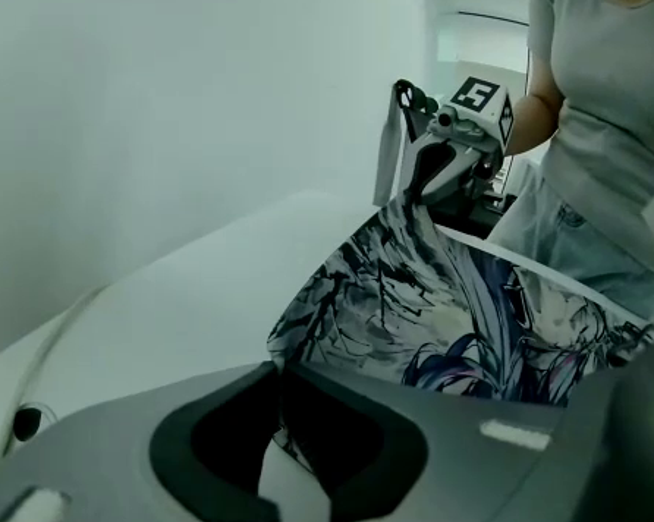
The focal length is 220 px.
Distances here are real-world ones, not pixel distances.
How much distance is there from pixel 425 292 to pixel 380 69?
109.3cm

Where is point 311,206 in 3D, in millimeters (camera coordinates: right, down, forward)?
(-23, -89, 355)

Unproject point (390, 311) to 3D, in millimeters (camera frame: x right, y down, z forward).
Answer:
(52, 41, 180)

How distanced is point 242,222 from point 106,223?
177 millimetres

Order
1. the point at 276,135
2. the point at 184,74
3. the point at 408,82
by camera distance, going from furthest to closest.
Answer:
the point at 408,82
the point at 276,135
the point at 184,74

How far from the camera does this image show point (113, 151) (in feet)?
0.521

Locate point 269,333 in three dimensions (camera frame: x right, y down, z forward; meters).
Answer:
(-0.041, 0.054, 0.154)

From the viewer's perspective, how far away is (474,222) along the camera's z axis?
0.854 ft

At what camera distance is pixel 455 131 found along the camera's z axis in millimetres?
259

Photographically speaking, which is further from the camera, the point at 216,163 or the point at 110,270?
the point at 216,163

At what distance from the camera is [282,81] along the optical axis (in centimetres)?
36.9

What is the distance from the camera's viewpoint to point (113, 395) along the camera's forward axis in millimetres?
87

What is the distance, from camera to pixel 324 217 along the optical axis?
324 millimetres

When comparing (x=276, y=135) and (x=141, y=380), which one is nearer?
(x=141, y=380)

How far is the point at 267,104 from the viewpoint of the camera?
1.163ft

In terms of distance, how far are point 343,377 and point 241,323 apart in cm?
10.2

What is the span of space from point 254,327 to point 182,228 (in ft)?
0.721

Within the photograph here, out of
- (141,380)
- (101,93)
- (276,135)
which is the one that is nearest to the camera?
(141,380)

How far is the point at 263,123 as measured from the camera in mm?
360

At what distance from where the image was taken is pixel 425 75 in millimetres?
1518

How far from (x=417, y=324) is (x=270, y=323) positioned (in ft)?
0.381

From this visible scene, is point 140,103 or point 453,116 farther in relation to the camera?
point 453,116

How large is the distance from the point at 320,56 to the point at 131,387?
712mm
